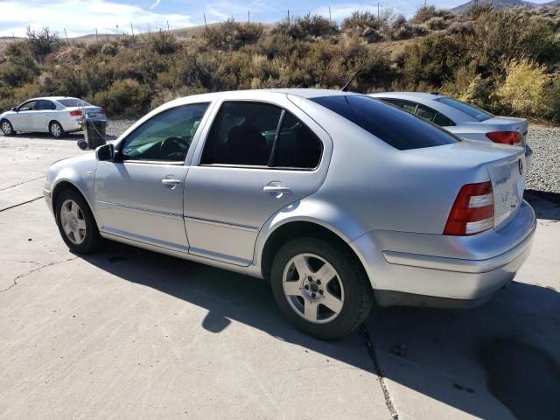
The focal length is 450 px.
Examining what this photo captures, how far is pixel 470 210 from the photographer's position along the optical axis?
8.29 feet

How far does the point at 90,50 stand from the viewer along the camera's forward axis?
3394cm

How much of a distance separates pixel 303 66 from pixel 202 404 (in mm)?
20916

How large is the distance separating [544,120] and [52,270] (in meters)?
14.6

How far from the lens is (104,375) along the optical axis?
2828mm

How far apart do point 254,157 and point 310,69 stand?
18.8 m

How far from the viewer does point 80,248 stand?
186 inches

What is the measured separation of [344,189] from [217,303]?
158cm

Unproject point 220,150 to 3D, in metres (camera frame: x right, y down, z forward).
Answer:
(-0.47, -0.46, 3.51)

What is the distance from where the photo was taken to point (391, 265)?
2707mm

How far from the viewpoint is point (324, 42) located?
25.2m

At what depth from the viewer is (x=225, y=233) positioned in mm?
3412

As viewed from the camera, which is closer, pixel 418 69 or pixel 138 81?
pixel 418 69

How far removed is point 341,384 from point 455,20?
28.0 meters

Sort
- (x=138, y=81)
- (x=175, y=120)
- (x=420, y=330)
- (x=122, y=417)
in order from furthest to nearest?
(x=138, y=81) → (x=175, y=120) → (x=420, y=330) → (x=122, y=417)

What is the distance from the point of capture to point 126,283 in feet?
13.5

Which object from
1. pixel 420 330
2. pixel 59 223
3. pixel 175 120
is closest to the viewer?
pixel 420 330

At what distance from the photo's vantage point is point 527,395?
2.59 metres

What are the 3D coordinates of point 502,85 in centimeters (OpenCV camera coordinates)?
(778, -435, 1558)

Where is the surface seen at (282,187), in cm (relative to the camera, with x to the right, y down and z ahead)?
(1, -15, 305)

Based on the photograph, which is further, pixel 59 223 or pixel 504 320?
pixel 59 223

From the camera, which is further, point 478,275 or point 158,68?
point 158,68

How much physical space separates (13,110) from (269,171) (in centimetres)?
1727
